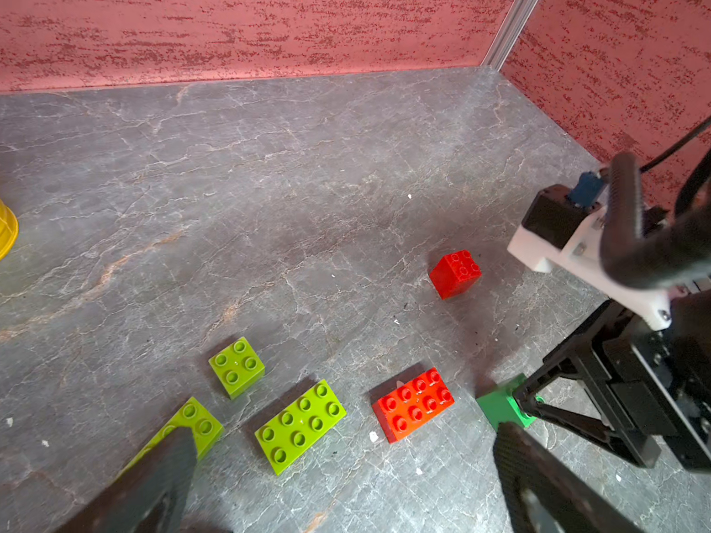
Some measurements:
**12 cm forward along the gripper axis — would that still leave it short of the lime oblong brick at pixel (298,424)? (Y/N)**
N.

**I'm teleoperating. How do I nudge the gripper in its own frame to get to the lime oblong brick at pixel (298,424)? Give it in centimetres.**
left by 3.5; down by 11.6; forward by 9.3

